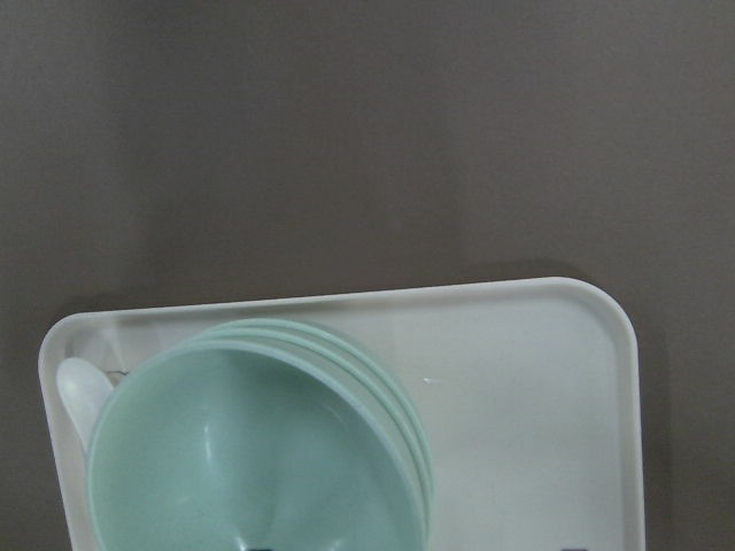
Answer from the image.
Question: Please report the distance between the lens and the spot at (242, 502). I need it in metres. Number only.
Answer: 0.249

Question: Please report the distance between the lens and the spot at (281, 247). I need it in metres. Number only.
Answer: 0.267

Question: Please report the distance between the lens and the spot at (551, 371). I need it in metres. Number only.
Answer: 0.246

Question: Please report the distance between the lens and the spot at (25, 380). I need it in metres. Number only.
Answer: 0.310

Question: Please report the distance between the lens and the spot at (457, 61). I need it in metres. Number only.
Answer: 0.239

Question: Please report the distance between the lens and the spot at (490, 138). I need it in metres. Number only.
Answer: 0.241

